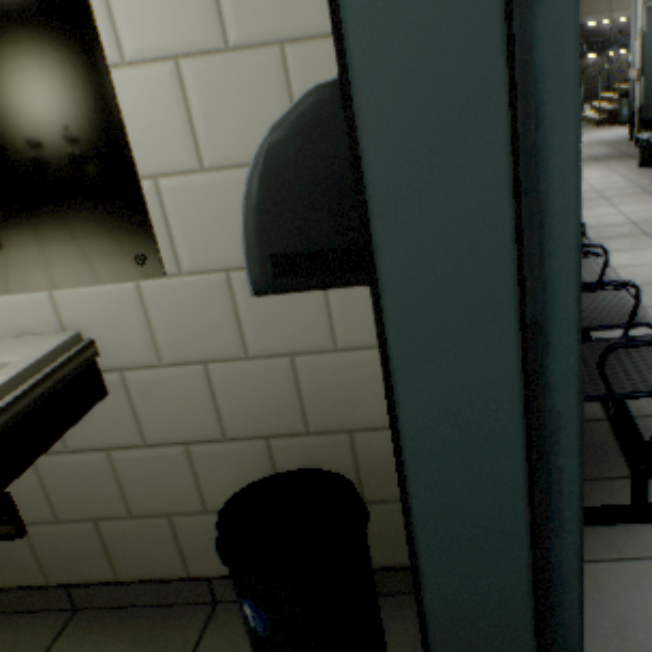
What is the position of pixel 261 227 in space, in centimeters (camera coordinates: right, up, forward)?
(-9, 14, 109)

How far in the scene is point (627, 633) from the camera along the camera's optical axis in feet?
5.81

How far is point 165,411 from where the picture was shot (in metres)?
2.06

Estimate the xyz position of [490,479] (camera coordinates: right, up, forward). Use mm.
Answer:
(272, -254, 1078)

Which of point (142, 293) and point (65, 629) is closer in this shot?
point (142, 293)

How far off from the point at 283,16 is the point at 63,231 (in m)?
0.79

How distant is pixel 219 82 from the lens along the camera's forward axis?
5.67 feet

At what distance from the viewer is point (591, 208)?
740 centimetres

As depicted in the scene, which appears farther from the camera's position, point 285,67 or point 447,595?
point 285,67

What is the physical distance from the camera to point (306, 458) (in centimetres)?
203

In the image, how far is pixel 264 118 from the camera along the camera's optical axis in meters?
1.74

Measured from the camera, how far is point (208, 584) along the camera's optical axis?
2228 mm

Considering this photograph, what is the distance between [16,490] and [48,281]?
73cm

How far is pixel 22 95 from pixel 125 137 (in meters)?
0.25

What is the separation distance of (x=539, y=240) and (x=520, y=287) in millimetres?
74

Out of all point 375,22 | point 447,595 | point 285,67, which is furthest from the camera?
point 285,67

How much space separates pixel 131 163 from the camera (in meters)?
1.83

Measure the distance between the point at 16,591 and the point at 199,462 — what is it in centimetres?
88

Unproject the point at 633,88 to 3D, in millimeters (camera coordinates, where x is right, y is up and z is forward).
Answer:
(5459, 4120, 12127)

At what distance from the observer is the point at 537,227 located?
97 centimetres

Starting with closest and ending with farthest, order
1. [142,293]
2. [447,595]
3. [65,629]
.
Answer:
[447,595]
[142,293]
[65,629]

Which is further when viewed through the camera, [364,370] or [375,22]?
[364,370]

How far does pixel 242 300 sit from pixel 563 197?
1083 millimetres
